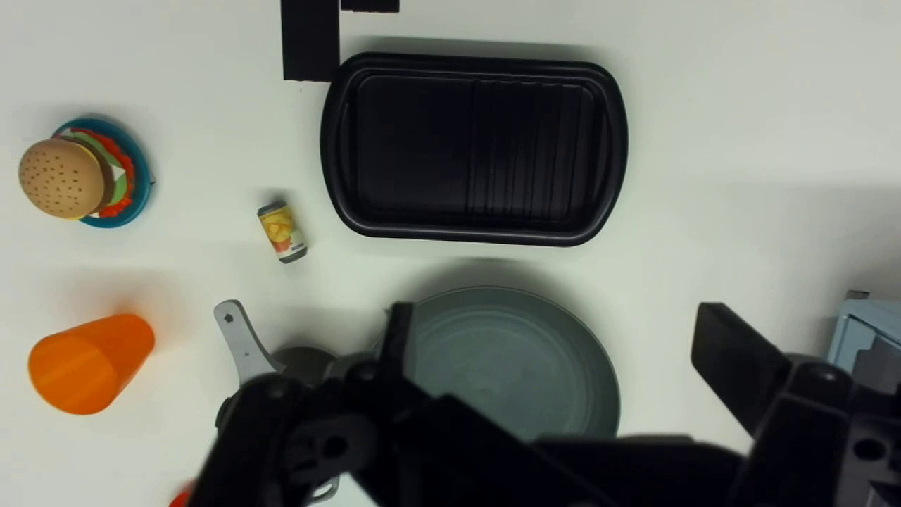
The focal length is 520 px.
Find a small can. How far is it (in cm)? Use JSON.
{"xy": [284, 232], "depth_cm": 45.9}
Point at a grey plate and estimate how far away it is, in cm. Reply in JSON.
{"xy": [496, 359], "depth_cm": 50.7}
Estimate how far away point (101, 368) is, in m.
0.505
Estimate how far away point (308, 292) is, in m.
0.501
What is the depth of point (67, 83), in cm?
45.8
